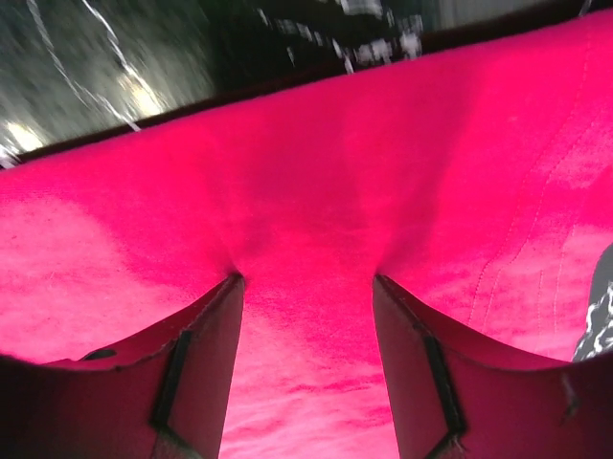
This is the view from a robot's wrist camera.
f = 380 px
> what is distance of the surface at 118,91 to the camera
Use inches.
4.0 inches from the camera.
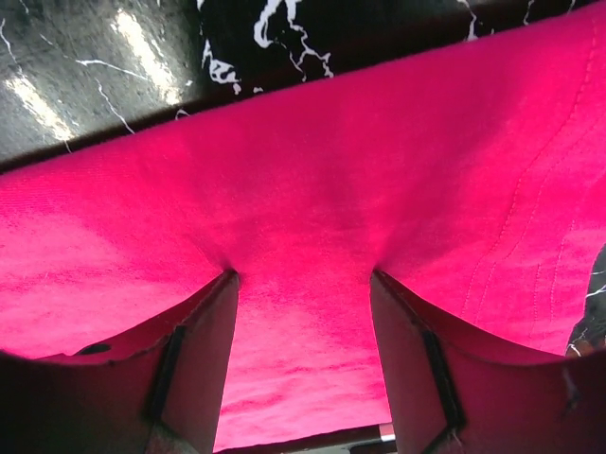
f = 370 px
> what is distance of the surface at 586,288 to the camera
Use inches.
6.3 inches from the camera.
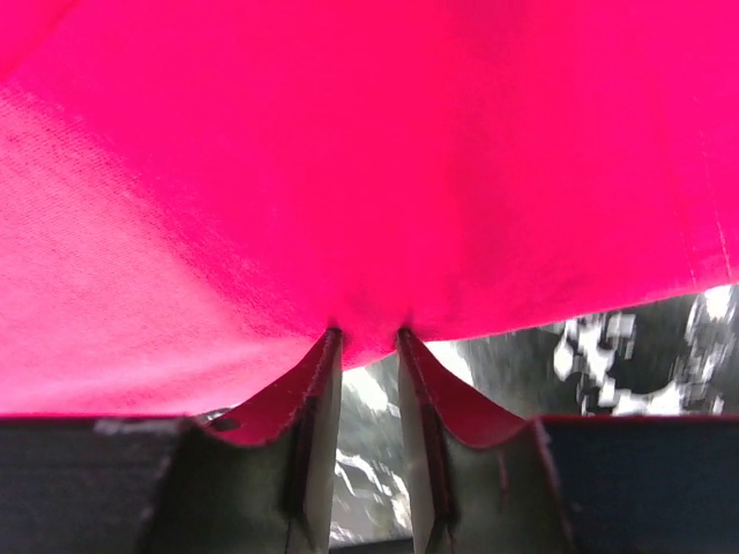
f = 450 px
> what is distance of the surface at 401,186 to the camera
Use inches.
4.2 inches from the camera.
